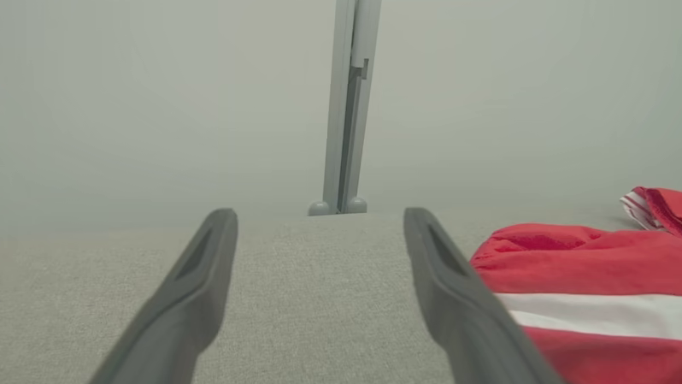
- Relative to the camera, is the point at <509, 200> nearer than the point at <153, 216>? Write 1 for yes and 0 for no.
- 0
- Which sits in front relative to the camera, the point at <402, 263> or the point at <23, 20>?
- the point at <402, 263>
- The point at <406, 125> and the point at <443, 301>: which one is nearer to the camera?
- the point at <443, 301>
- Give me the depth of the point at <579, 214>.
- approximately 20.5 inches
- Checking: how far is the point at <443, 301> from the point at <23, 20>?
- approximately 27.5 inches
